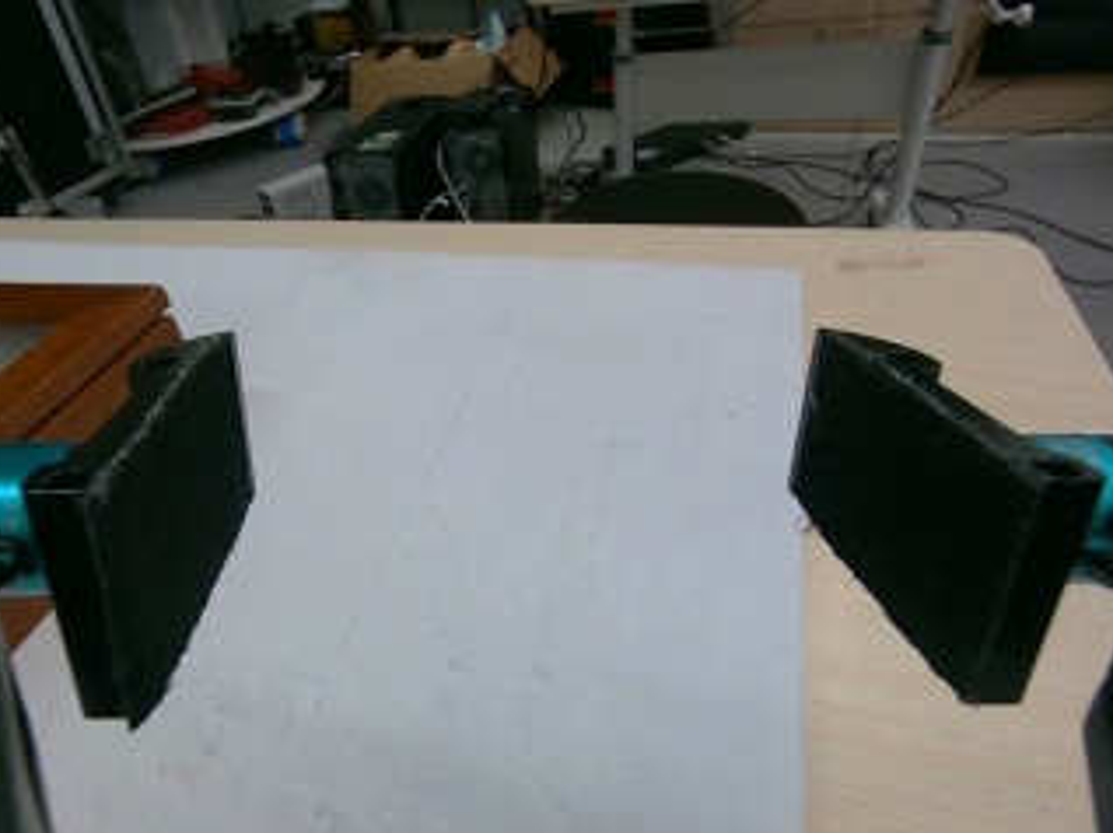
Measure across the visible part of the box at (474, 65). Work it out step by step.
True size ≈ 66.9 cm
Opposite edges: (350, 82), (551, 55)
Apparent size = √((551 - 350)² + (82 - 55)²) = 203 px
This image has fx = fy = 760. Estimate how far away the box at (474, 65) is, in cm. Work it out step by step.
Distance = focal length × true size / apparent size = 760 × 66.9 / 203 = 250.5 cm
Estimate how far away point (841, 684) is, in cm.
19.4
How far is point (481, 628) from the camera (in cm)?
21.7
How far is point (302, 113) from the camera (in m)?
2.959
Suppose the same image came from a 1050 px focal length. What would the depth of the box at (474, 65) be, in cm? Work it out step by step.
Distance = focal length × true size / apparent size = 1050 × 66.9 / 203 = 346.0 cm
